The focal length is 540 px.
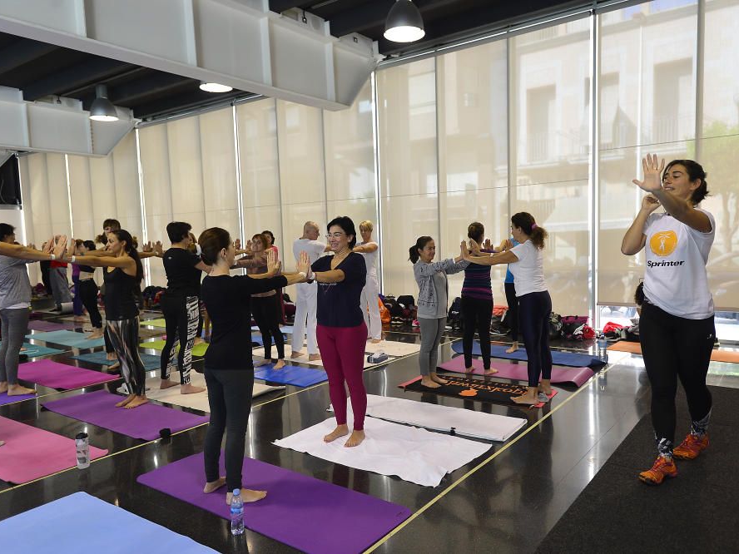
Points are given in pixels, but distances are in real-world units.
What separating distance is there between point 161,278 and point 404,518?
39.8ft

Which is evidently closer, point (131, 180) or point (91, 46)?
point (91, 46)

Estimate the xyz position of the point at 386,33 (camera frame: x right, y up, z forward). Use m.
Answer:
(0.17, 2.40, 5.28)

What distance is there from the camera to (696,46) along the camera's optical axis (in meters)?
6.61

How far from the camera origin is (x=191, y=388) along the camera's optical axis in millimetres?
5425

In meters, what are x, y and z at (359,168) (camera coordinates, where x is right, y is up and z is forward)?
(-0.17, 1.99, 9.85)

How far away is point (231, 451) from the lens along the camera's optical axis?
117 inches

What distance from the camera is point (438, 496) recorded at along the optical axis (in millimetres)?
3086

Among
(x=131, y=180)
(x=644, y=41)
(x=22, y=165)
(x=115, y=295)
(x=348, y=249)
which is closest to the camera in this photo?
(x=348, y=249)

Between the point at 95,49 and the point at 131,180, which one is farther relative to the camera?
the point at 131,180

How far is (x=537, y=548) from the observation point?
8.06ft

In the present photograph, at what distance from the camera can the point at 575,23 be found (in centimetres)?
743

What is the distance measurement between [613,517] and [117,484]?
2905 mm

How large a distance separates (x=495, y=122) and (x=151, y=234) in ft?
31.3

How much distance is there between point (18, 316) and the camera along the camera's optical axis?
17.3 feet

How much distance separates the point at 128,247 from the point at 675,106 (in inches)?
263

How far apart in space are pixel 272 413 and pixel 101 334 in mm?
5462

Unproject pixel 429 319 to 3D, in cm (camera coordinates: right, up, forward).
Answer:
(58, -41, 510)

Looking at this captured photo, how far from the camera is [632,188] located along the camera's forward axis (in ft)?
23.5

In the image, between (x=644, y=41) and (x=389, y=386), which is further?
(x=644, y=41)

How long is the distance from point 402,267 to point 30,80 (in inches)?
312

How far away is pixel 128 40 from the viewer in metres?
5.88

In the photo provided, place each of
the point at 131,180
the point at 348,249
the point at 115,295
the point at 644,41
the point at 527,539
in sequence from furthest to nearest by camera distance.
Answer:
the point at 131,180
the point at 644,41
the point at 115,295
the point at 348,249
the point at 527,539
